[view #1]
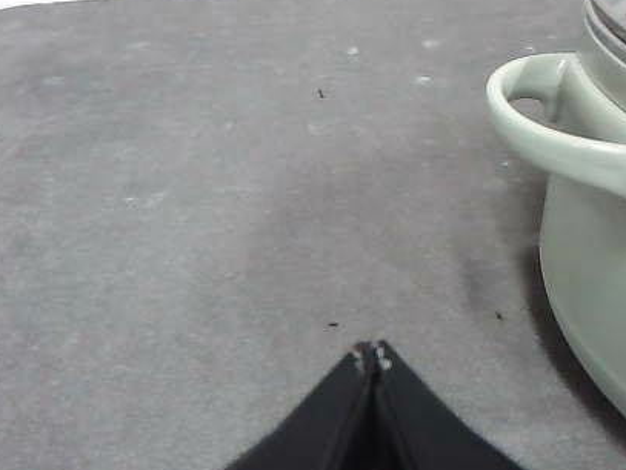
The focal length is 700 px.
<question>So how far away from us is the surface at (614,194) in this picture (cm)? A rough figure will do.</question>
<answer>18</answer>
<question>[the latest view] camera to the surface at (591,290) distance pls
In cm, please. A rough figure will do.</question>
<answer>23</answer>
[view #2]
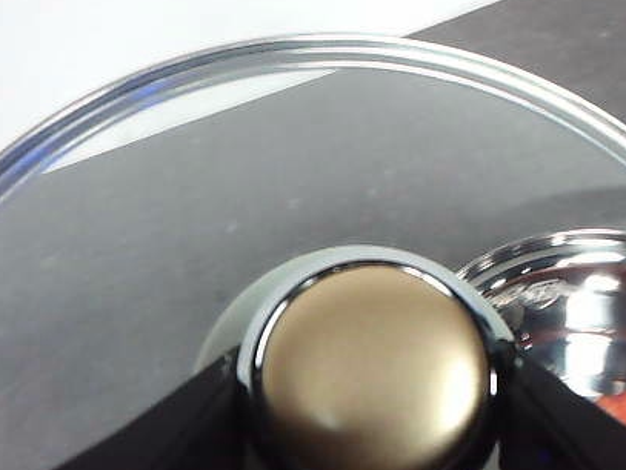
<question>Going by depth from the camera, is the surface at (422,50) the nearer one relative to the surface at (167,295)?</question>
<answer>Yep</answer>
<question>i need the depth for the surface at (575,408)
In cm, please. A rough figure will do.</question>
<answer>10</answer>
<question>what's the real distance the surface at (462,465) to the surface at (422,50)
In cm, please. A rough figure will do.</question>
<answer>12</answer>
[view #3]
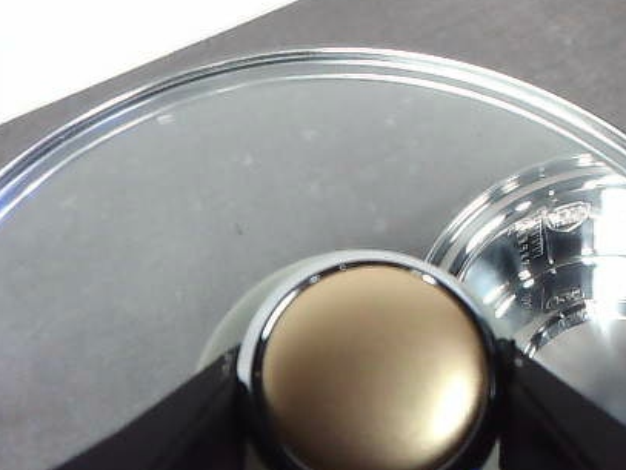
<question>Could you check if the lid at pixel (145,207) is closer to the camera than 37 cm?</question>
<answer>Nope</answer>
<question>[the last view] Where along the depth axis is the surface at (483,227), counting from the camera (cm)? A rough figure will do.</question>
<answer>40</answer>
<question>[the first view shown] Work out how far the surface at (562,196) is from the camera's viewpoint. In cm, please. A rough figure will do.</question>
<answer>24</answer>
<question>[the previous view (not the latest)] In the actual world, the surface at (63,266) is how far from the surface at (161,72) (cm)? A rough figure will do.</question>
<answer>60</answer>
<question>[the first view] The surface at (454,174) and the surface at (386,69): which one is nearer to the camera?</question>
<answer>surface at (454,174)</answer>
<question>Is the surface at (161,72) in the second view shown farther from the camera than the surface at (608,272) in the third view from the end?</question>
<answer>Nope</answer>
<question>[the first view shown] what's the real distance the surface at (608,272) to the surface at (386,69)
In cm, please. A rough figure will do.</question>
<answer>35</answer>
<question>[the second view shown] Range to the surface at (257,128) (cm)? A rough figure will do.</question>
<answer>81</answer>
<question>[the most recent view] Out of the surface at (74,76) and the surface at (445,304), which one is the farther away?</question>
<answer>surface at (74,76)</answer>
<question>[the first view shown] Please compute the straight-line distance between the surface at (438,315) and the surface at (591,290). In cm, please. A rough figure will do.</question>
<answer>9</answer>
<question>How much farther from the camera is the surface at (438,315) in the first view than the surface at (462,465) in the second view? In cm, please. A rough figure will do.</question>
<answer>21</answer>
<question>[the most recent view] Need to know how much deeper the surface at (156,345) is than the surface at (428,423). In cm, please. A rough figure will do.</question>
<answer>49</answer>
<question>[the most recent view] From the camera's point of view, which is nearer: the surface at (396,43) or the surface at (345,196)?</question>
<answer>surface at (345,196)</answer>
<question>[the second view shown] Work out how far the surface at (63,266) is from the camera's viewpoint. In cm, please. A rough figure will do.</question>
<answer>73</answer>
